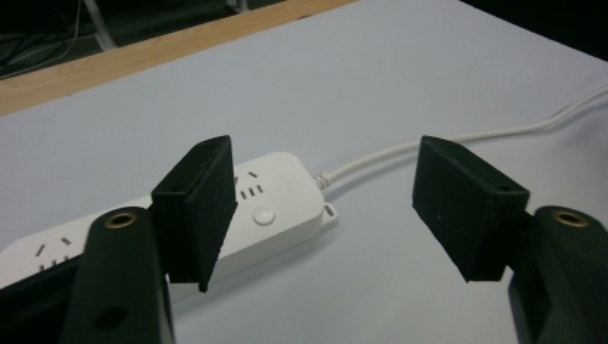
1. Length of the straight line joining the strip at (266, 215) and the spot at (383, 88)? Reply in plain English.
They're about 9.4in apart.
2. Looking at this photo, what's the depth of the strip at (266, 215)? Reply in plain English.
That's 8.4in.
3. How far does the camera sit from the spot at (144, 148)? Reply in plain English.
Close to 11.4in.
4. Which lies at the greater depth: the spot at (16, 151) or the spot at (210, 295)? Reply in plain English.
My answer is the spot at (16, 151).
